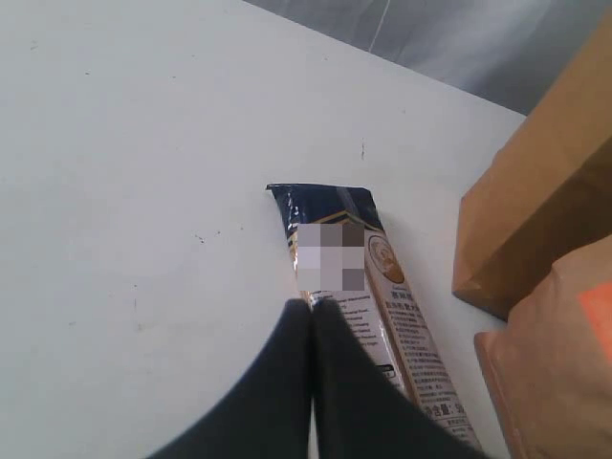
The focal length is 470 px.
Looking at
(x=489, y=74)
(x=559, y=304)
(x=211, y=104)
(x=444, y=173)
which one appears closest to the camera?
(x=559, y=304)

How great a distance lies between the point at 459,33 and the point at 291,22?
285mm

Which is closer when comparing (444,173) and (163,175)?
(163,175)

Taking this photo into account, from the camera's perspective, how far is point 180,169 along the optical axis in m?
0.385

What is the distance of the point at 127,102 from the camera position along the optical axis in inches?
16.58

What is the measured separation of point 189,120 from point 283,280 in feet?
0.615

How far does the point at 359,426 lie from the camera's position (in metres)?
0.066

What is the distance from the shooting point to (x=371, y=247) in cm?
36.0

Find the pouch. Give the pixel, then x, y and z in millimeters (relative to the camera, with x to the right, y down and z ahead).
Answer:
(559, 374), at (154, 101, 287)

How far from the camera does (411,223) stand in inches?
17.74

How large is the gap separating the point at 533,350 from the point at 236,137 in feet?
0.980

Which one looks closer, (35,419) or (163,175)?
(35,419)

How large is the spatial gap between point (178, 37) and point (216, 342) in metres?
0.378

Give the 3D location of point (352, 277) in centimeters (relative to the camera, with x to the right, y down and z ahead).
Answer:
(3.4, 4.9, 33.1)

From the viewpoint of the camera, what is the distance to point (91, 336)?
26.5 cm

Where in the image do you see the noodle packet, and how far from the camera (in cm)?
[368, 288], 32.8 cm

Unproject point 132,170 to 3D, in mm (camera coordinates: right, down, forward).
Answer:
(-133, -29, 365)

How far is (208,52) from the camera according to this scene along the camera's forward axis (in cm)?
53.7

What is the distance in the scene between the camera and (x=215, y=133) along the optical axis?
0.436 metres
